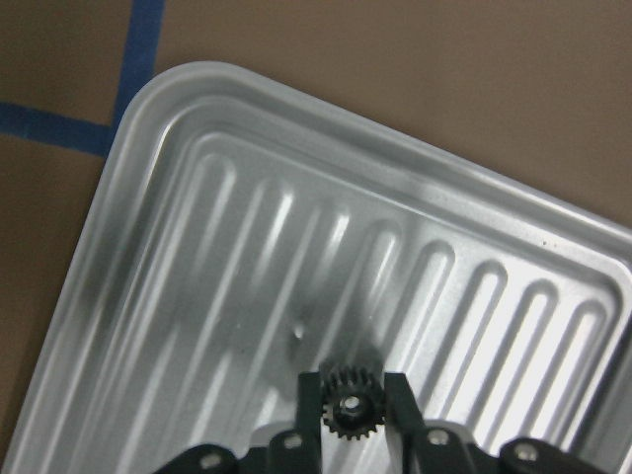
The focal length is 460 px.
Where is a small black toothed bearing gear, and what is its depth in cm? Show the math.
Location: (352, 392)
Endpoints: (353, 367), (353, 436)
Span in pixels = 436 − 367 = 69 px
Actual span ≈ 2.2 cm
Distance = focal length × actual span / span in pixels = 460 × 2.2 / 69 = 14.7 cm
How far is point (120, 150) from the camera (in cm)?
14.0
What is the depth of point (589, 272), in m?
0.165
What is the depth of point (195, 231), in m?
0.155
